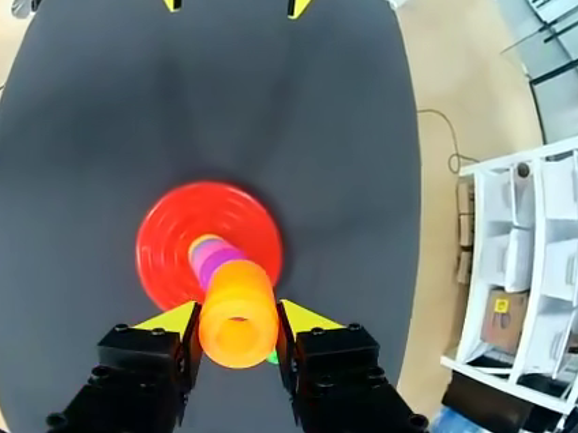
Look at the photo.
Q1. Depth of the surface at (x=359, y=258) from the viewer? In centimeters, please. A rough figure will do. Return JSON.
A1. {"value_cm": 40}

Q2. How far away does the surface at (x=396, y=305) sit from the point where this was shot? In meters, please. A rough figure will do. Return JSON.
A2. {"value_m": 0.42}

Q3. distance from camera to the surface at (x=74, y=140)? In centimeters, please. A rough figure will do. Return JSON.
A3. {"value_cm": 28}

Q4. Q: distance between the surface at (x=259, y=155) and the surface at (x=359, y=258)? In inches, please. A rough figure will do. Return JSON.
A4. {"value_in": 8}

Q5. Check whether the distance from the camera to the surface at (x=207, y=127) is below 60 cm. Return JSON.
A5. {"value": true}

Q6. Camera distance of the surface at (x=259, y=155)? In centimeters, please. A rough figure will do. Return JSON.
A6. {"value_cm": 36}

